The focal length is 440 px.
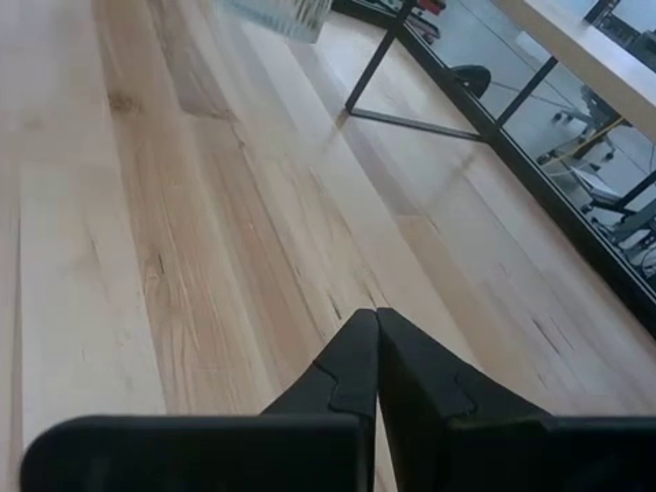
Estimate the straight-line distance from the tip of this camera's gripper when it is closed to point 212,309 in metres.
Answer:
0.112

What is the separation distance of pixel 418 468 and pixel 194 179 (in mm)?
216

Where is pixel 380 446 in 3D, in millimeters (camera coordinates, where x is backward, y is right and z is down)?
(-193, 23, 88)

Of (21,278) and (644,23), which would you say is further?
(644,23)

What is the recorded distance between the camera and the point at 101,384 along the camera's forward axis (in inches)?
6.27

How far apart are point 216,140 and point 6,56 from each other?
0.122 m

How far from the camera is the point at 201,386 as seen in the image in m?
0.175

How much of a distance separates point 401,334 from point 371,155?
294 mm

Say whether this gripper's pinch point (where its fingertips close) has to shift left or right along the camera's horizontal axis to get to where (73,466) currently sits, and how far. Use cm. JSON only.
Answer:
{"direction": "left", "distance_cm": 3.2}

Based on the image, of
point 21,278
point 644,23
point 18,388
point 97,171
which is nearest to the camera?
point 18,388

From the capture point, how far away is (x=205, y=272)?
8.38 inches

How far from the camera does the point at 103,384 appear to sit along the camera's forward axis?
0.523 ft

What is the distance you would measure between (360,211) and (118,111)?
16.2 centimetres

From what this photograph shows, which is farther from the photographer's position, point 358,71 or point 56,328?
point 358,71

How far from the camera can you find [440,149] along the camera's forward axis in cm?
43.9

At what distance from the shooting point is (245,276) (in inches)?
8.75

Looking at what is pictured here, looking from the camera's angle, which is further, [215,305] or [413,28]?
[413,28]

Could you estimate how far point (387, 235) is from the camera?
301 millimetres

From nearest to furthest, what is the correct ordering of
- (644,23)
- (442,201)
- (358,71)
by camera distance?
(442,201)
(358,71)
(644,23)

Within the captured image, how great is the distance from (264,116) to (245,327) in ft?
0.608

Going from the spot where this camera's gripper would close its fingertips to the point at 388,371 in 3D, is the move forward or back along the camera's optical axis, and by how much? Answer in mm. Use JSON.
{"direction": "back", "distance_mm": 24}

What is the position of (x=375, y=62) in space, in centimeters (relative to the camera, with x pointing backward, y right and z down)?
(-36.9, 3.9, -15.3)

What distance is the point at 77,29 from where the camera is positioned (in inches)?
11.72

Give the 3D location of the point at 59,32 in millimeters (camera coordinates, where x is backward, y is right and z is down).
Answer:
(-287, -174, -139)

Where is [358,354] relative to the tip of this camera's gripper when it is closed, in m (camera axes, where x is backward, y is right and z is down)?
(0.031, -0.006, 0.000)

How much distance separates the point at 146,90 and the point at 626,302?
0.430m

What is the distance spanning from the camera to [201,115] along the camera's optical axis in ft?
0.972
